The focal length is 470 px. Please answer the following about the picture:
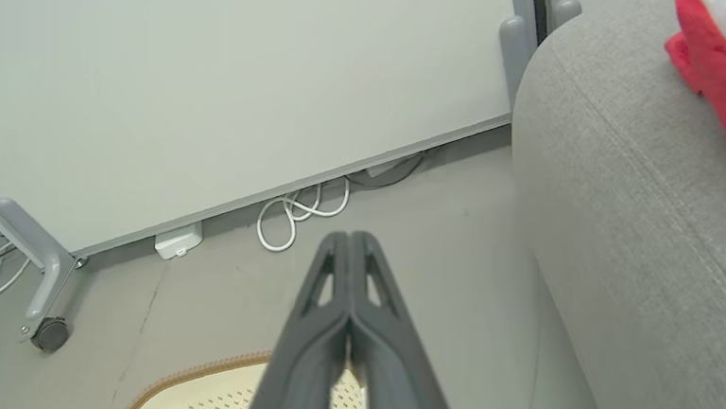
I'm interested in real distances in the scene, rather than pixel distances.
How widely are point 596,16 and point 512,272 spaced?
0.356m

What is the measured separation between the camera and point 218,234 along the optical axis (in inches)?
36.97

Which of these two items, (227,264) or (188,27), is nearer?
(188,27)

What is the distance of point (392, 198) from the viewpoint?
0.849m

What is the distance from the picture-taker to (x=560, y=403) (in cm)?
49.8

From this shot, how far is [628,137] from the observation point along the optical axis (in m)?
0.290

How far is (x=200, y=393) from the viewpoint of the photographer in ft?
1.652

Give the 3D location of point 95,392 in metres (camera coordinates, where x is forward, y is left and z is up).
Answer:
(0.722, 0.439, -0.308)

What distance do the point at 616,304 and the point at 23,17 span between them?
80.5 centimetres

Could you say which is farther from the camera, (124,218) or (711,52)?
(124,218)

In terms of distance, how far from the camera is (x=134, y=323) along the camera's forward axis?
0.816 metres

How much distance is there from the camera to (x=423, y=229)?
2.525ft

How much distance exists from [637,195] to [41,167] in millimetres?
903

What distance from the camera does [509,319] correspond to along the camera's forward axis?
595 millimetres

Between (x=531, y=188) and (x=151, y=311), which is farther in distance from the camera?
(x=151, y=311)

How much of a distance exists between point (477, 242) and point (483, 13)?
1.115ft

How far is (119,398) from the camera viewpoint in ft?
2.283

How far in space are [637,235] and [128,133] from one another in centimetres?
76.1

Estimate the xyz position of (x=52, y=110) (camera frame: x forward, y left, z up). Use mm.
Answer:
(729, 505, 153)

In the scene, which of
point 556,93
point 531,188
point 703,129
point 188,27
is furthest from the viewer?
point 188,27

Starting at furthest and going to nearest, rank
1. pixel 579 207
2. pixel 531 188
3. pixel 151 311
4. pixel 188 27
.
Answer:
pixel 151 311 → pixel 188 27 → pixel 531 188 → pixel 579 207

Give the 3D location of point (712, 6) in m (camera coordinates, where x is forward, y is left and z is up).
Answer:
(0.201, -0.153, 0.087)

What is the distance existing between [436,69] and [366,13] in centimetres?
14.2
